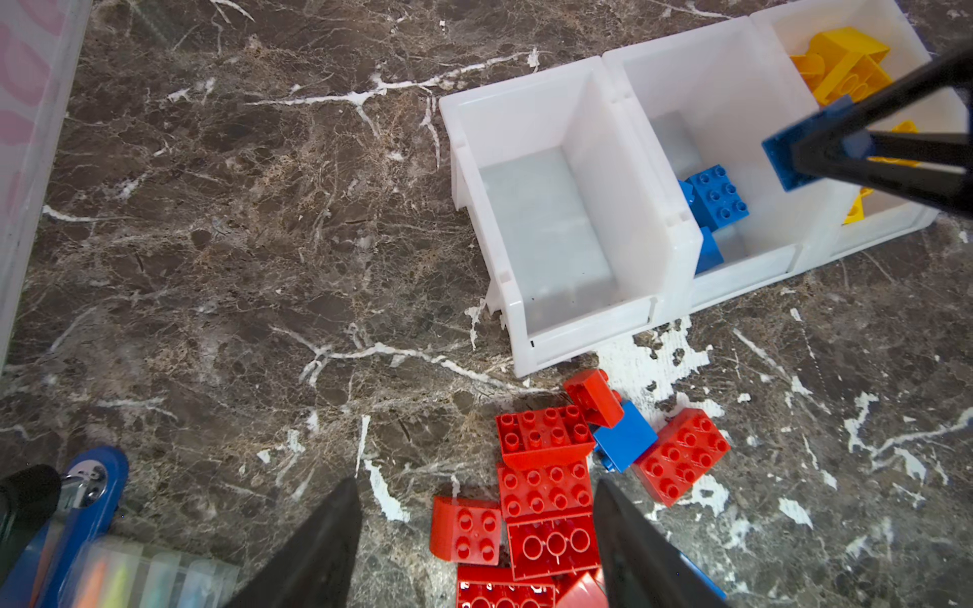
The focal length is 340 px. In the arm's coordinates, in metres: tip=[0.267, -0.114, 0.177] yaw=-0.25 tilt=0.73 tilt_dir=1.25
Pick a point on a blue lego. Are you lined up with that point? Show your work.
Blue lego: at (623, 442)
Spot straight below the gripper: (461, 434)
Offset right in the image ≈ 0.117 m
Offset up in the image ≈ -0.004 m
Image right, in the arm's axes = (cos(yaw), sin(yaw)) = (cos(-0.25), sin(-0.25)) = (0.969, -0.247)
Image up, in the arm's axes = (-sin(yaw), cos(yaw)) = (0.247, 0.969)
Move = offset right · image right + offset up · image up = 0.117 · (0.969, -0.247) + (-0.004) · (0.247, 0.969) = (0.112, -0.033) m
Target = tip + move = (0.267, -0.114) + (0.112, -0.033) = (0.379, -0.147) m
Distance to move = √(0.112² + (-0.033)²) = 0.117 m
Lined up (within 0.02 m)? 0.117 ≥ 0.02, so no
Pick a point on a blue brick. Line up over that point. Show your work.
Blue brick: at (711, 258)
Spot straight below the gripper: (461, 434)
Offset right in the image ≈ 0.201 m
Offset up in the image ≈ 0.128 m
Image right, in the arm's axes = (cos(yaw), sin(yaw)) = (cos(-0.25), sin(-0.25)) = (0.969, -0.247)
Image up, in the arm's axes = (-sin(yaw), cos(yaw)) = (0.247, 0.969)
Move = offset right · image right + offset up · image up = 0.201 · (0.969, -0.247) + 0.128 · (0.247, 0.969) = (0.226, 0.074) m
Target = tip + move = (0.267, -0.114) + (0.226, 0.074) = (0.493, -0.040) m
Distance to move = √(0.226² + 0.074²) = 0.238 m
Lined up before moving (within 0.02 m)? 0.238 ≥ 0.02, so no
